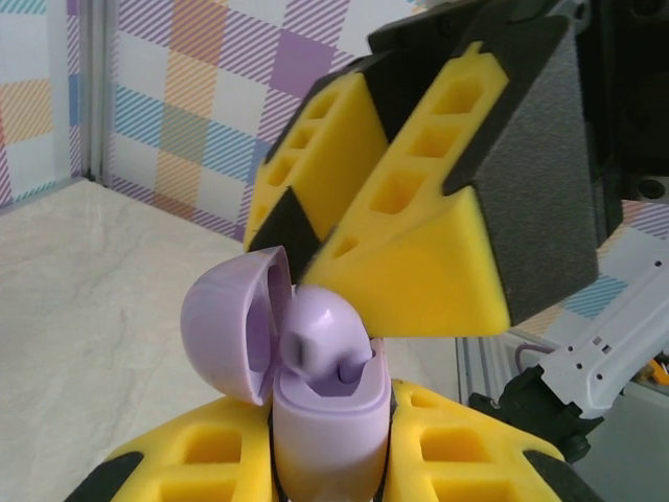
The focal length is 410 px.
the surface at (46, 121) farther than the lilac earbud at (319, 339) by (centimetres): 58.6
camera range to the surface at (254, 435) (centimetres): 6.5
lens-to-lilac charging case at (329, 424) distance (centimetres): 6.0
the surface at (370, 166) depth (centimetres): 12.1
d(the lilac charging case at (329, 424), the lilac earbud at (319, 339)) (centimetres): 1.3
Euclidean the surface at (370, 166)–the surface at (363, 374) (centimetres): 6.9
